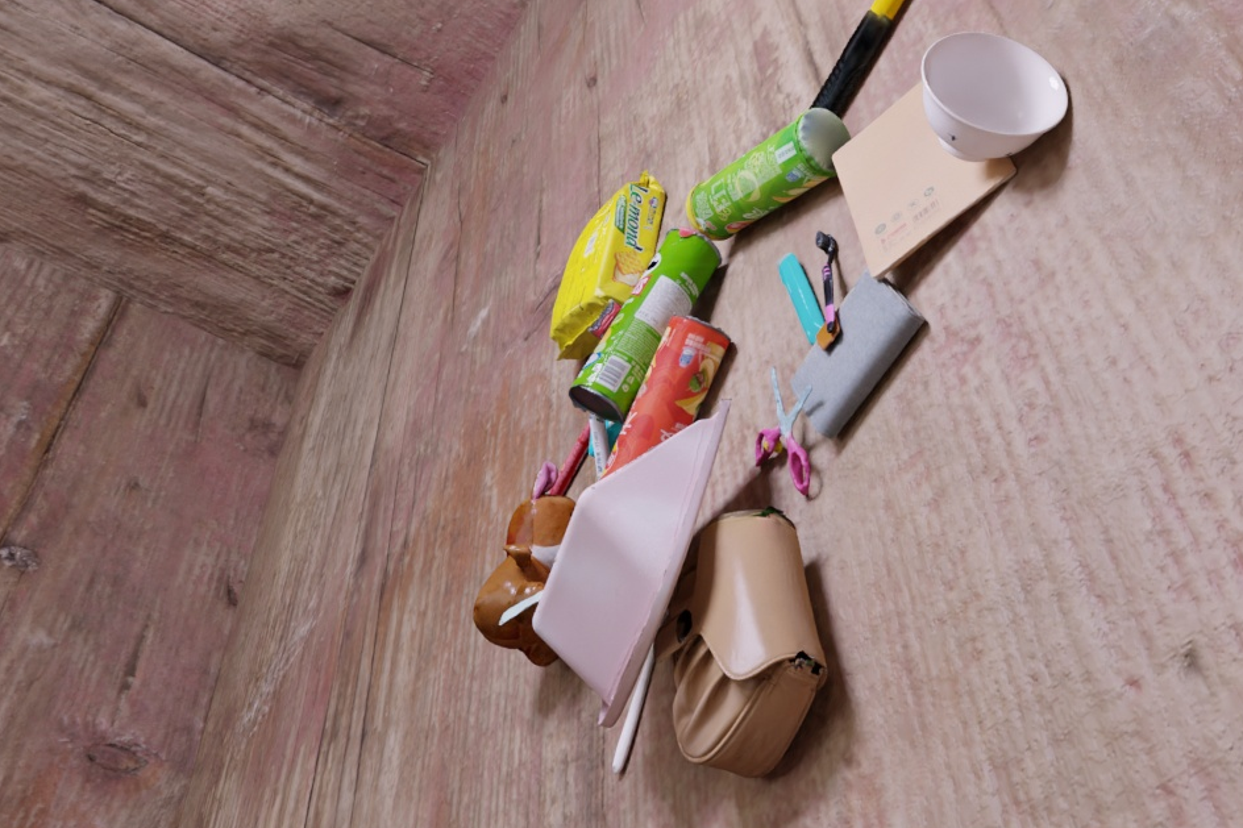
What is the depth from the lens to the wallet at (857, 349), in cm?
104.5
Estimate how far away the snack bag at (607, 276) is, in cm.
162.2
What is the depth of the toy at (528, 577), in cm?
132.3
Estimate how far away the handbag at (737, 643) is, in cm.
95.4
